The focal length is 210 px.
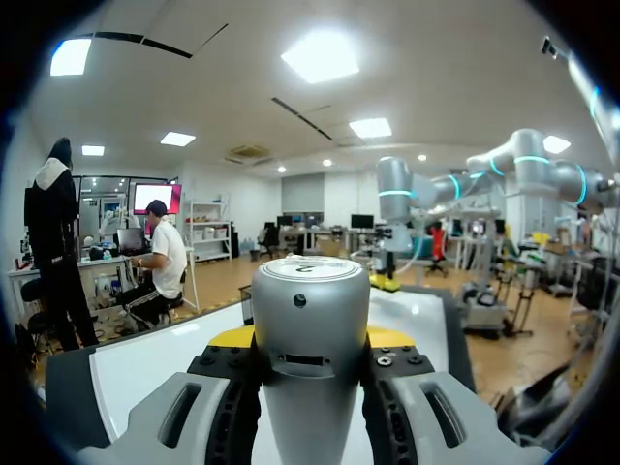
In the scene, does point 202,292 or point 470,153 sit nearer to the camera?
point 202,292

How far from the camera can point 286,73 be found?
1.66 metres

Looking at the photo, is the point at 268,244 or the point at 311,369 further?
the point at 268,244

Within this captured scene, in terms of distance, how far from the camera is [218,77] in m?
1.55

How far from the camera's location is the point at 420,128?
108.63 inches

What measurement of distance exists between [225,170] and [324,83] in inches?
158.85

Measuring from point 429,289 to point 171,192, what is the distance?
2.57m

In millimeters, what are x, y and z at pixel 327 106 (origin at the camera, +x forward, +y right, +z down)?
(2423, 181, -1861)

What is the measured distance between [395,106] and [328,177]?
343.7cm

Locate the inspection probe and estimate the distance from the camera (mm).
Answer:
(310, 310), 68 mm

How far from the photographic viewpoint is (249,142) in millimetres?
3634

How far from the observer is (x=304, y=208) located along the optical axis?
602.9cm

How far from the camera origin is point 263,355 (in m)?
0.08

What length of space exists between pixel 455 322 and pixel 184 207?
17.452ft

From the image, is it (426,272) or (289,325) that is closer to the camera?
(289,325)

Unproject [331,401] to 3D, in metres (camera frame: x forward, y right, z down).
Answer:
(0.070, 0.007, 0.072)

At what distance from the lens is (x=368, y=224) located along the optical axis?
4.92m

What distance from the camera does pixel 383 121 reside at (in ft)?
8.93
